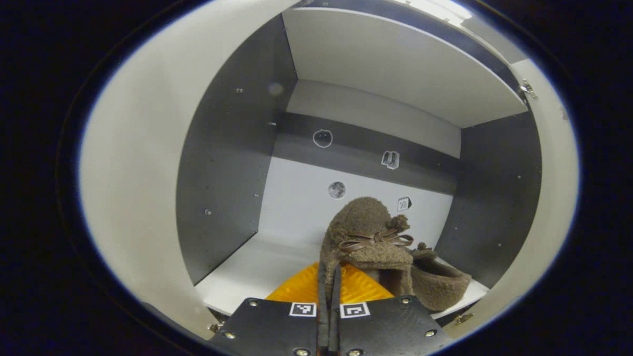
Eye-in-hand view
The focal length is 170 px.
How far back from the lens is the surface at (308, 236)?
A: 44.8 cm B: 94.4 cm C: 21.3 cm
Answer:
A: 44.8 cm
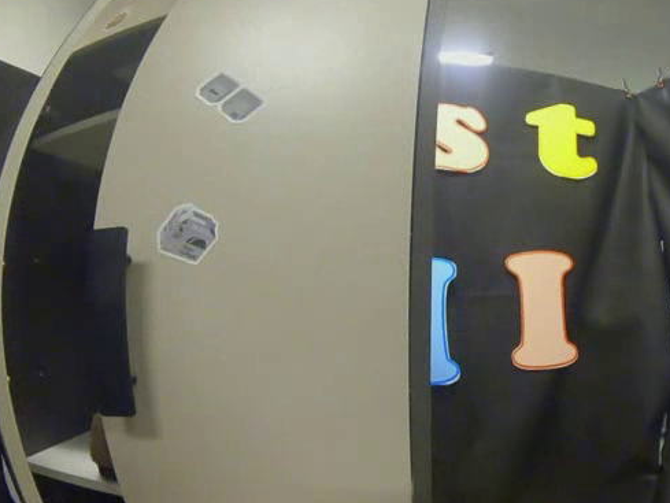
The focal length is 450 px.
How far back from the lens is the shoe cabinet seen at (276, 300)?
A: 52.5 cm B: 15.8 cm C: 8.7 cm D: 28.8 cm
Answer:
D: 28.8 cm
